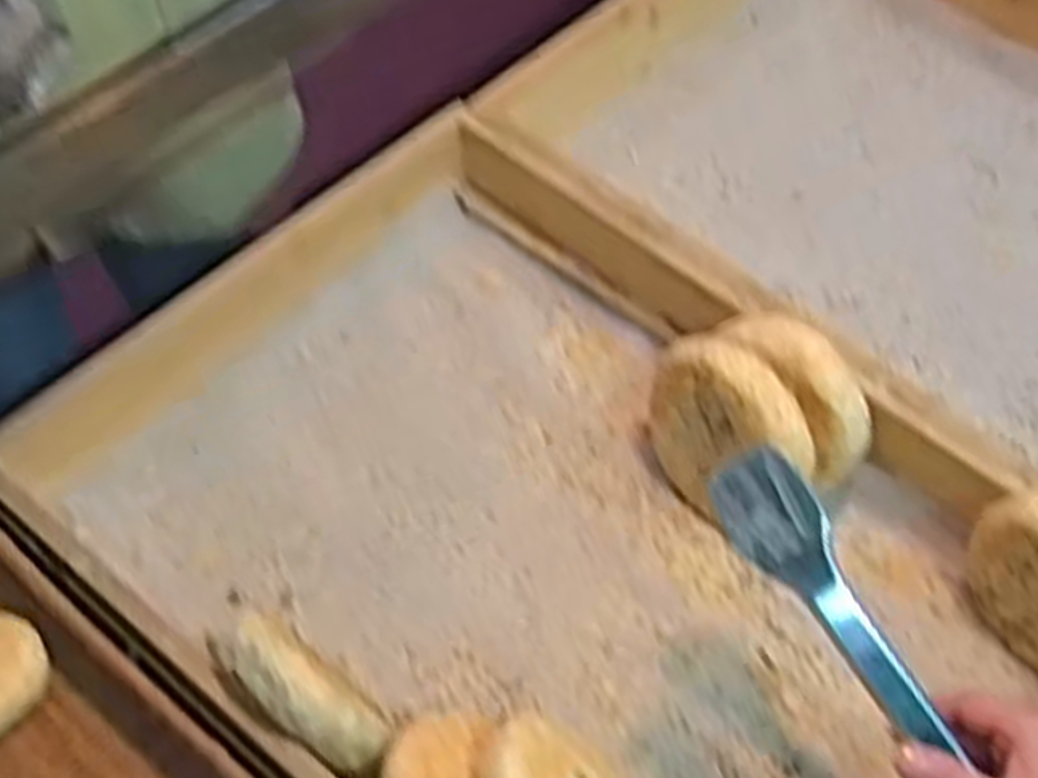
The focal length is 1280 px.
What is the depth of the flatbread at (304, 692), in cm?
65.6
